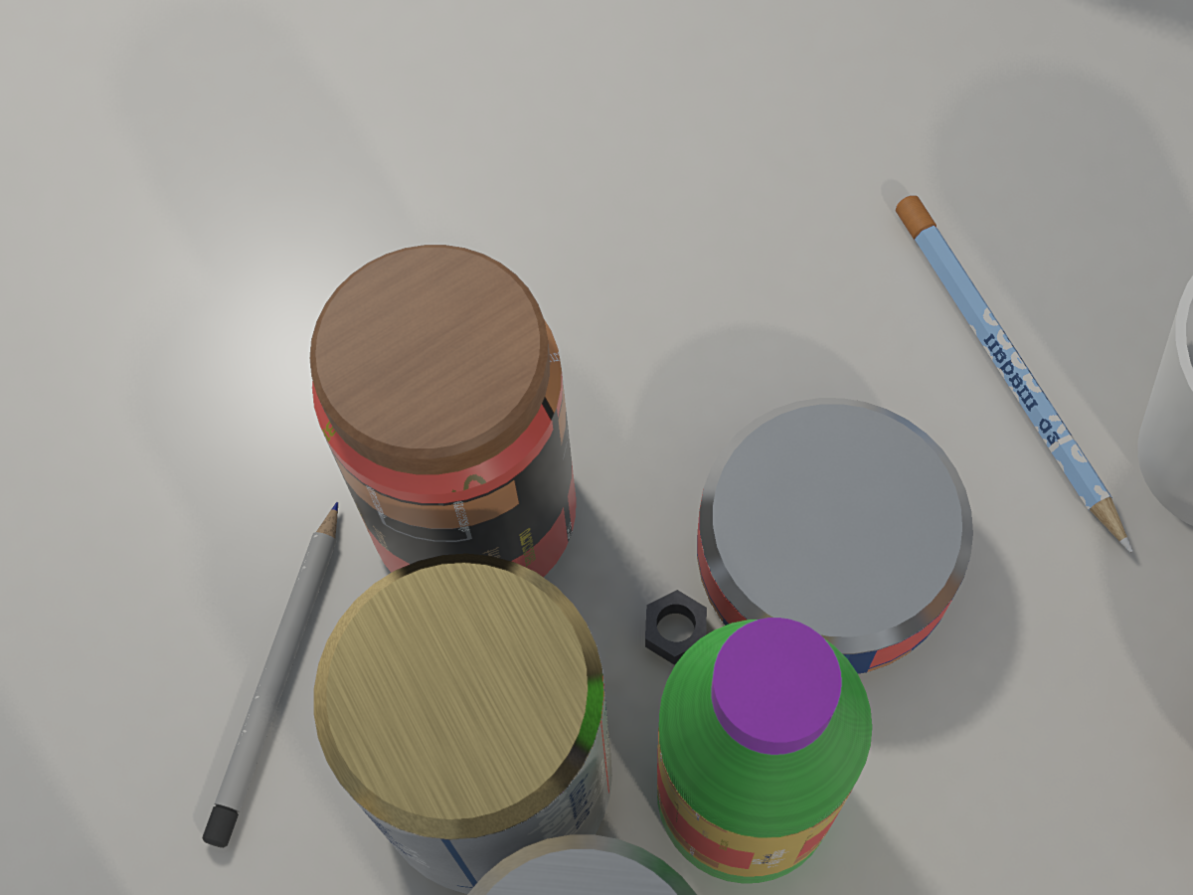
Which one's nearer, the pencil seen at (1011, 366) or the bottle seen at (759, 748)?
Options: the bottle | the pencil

the bottle

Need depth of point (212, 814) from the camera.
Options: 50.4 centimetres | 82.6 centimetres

50.4 centimetres

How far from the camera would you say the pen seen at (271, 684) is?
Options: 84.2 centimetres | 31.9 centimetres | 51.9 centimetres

51.9 centimetres

